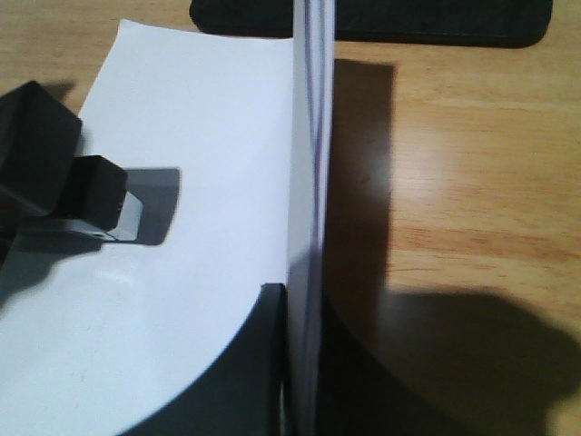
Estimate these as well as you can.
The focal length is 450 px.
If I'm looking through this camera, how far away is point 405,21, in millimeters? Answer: 212 millimeters
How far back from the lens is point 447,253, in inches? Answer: 7.0 inches
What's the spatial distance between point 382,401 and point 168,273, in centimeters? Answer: 13.5 centimeters
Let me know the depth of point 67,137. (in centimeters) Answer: 13.1 centimeters
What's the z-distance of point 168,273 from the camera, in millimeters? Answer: 185 millimeters
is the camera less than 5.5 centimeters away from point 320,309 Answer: no
